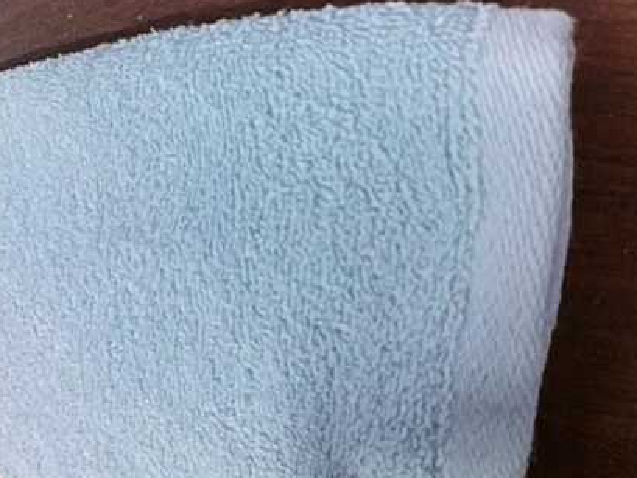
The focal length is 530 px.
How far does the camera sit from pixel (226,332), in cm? Depth: 11 cm.
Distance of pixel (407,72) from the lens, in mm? Around 82 mm.
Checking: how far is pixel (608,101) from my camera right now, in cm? Maybe 8 cm.
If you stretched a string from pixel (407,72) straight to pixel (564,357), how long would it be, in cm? roughly 6 cm
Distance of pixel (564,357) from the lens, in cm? Looks like 8 cm.
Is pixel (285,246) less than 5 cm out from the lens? no
